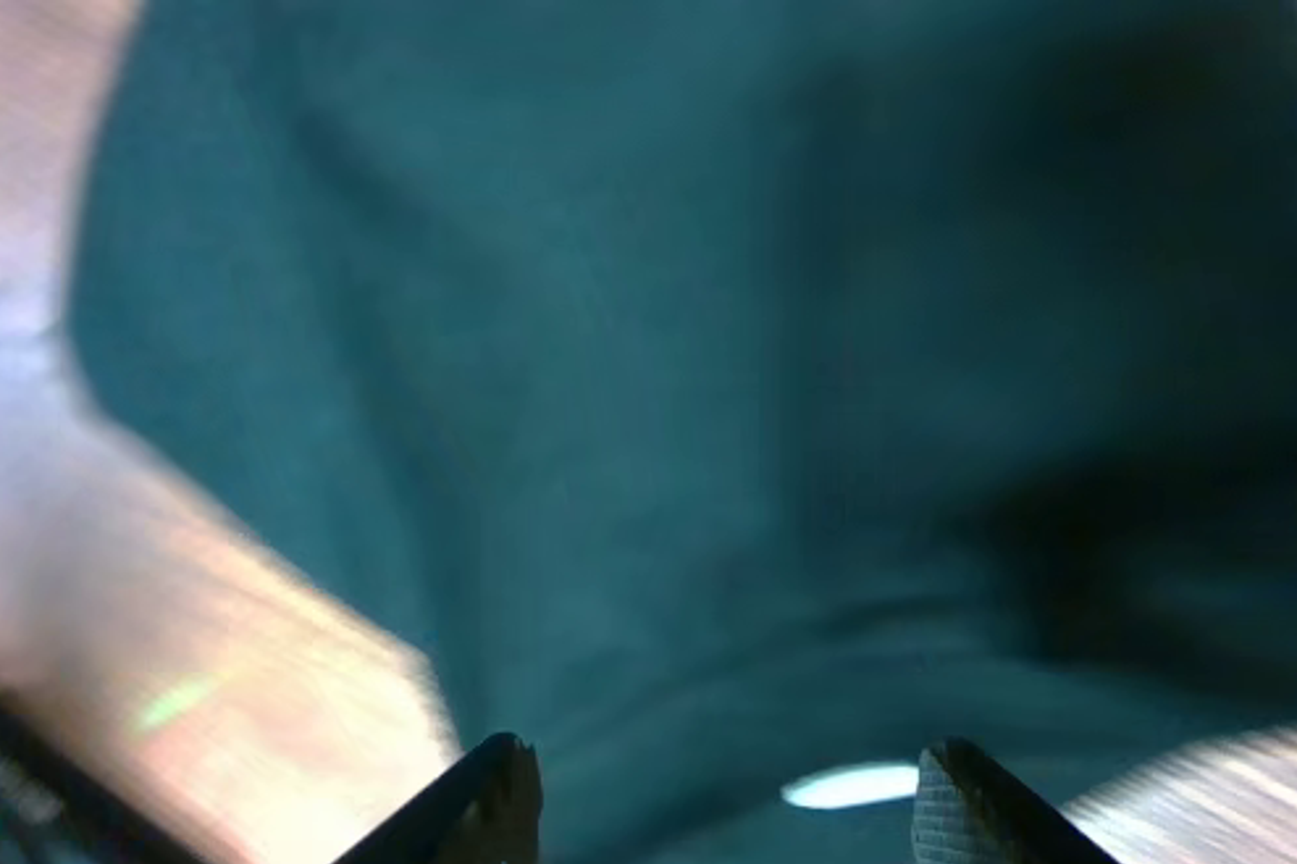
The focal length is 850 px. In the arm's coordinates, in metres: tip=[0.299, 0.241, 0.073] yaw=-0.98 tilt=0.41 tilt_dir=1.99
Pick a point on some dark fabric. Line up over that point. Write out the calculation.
Dark fabric: at (870, 376)
Where the gripper would land: (893, 511)
Offset right in the image: about -0.007 m
Offset up in the image: about 0.026 m
Image right, in the arm's axes = (cos(yaw), sin(yaw)) = (cos(-0.98), sin(-0.98)) = (0.557, -0.830)
Image up, in the arm's axes = (-sin(yaw), cos(yaw)) = (0.830, 0.557)
Move = offset right * image right + offset up * image up = -0.007 * (0.557, -0.830) + 0.026 * (0.830, 0.557) = (0.018, 0.020) m
Goal = tip + move = (0.299, 0.241) + (0.018, 0.020) = (0.317, 0.261) m
Length of the move = sqrt(0.018^2 + 0.020^2) = 0.027 m
Lined up already (within 0.02 m)? 0.027 >= 0.02, so no
